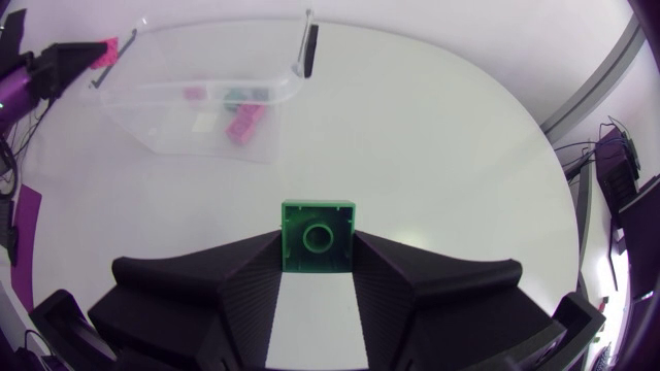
### Not the pixel distance, the real one: how far is point 406,240 from the container located at 165,103? (in cm) A rough figure will do.
approx 33 centimetres

### how far away is point 433,29 from the camera in this shot
(in cm) A rough figure will do.
It's about 49 centimetres away.

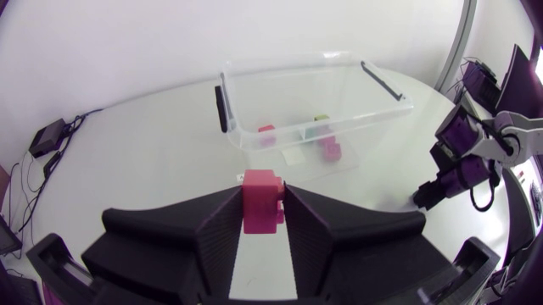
### Not the pixel distance, the real one: how far is point 225,19 from the red brick located at 260,207? (in cm) A rough figure will do.
approx 54 centimetres

### how far away is point 149,119 from the camera in this shot
(in cm) A rough figure will do.
It's about 47 centimetres away.

